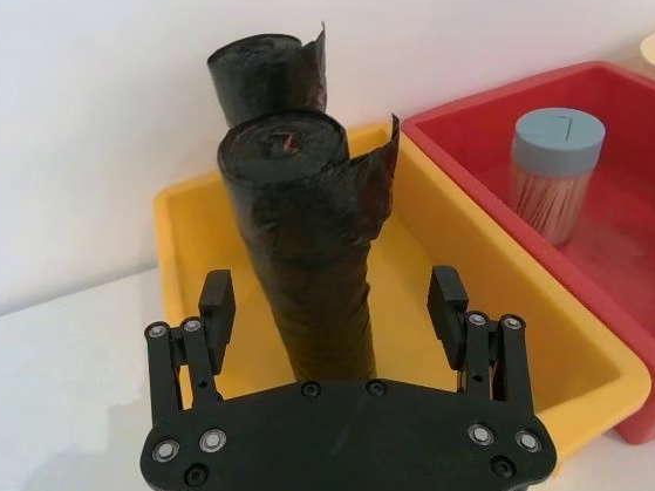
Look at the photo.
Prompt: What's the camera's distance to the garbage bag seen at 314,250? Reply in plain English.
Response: Looks like 16.0 cm.

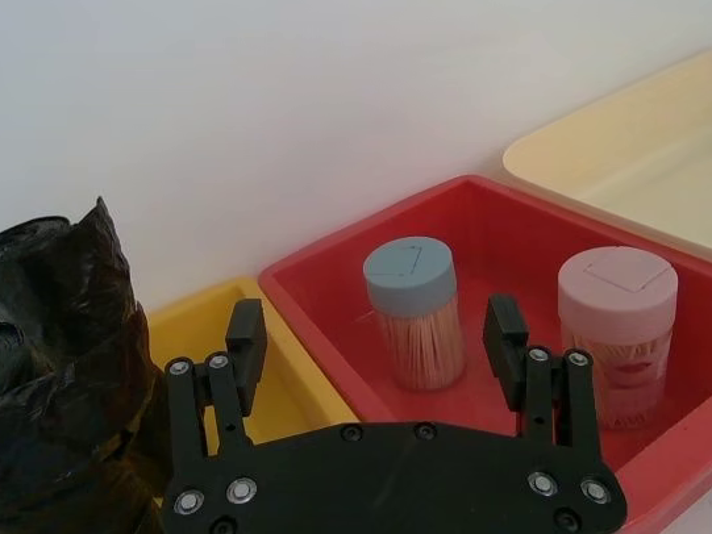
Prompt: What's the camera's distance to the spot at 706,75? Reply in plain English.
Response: Looks like 49.3 cm.

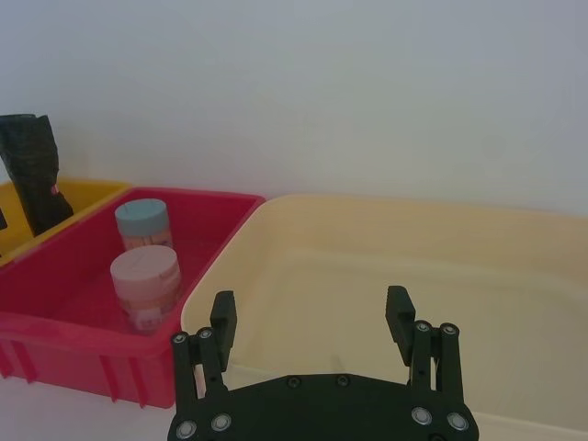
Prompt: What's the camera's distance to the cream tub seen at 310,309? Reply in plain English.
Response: Looks like 35.3 cm.

